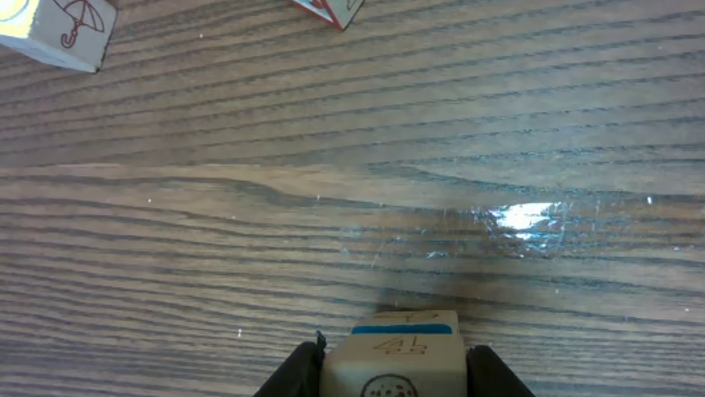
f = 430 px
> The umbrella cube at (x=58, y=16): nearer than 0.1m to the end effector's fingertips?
No.
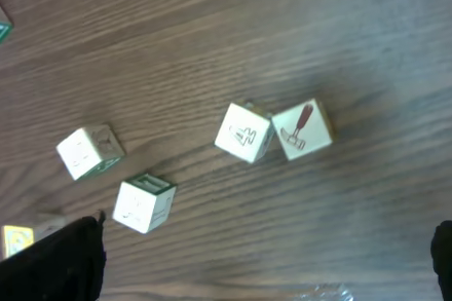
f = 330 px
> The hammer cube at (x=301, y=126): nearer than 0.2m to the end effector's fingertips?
Yes.
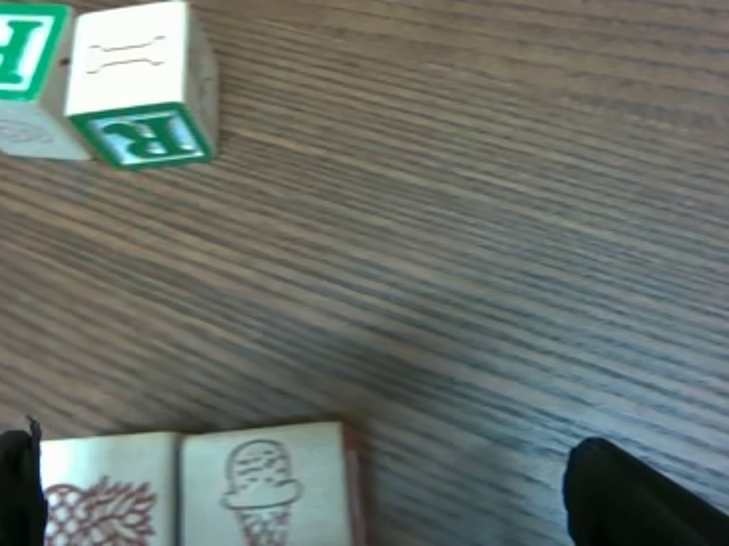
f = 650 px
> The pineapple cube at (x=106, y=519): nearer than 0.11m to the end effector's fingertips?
Yes.
